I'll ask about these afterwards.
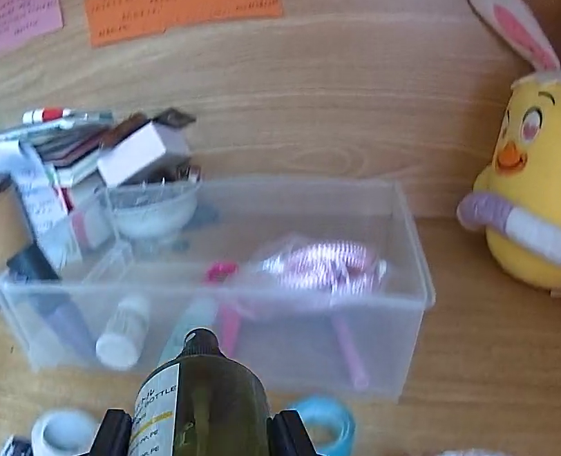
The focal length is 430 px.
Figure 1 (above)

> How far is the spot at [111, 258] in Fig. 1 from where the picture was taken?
36.2 cm
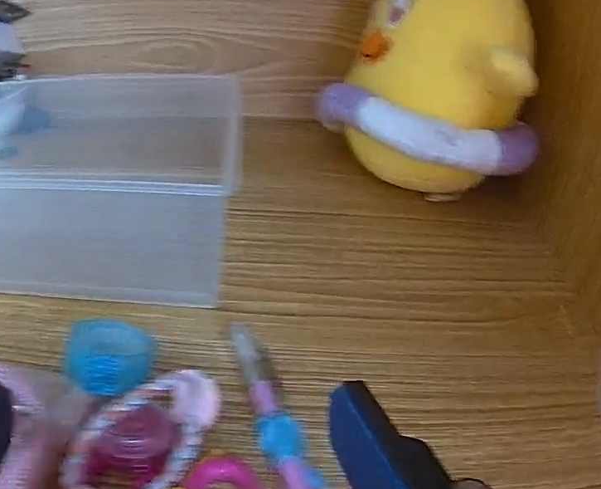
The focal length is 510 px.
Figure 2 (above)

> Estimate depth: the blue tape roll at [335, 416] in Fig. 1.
19.9 cm
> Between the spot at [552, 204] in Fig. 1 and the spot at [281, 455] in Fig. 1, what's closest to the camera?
the spot at [281, 455] in Fig. 1
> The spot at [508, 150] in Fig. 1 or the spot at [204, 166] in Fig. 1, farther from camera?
the spot at [204, 166] in Fig. 1
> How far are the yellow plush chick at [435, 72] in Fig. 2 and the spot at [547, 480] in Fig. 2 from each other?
23.0 cm
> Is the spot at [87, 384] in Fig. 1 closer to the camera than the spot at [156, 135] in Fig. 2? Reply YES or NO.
YES
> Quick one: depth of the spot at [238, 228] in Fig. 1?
36.5 cm
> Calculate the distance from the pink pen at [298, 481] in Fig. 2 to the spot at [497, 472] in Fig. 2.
8.9 cm
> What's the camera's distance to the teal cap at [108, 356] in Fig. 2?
19.0 cm
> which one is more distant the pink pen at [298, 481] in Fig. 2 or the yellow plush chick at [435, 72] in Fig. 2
the yellow plush chick
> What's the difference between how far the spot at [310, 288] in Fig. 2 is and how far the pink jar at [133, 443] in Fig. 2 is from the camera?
10.9 cm
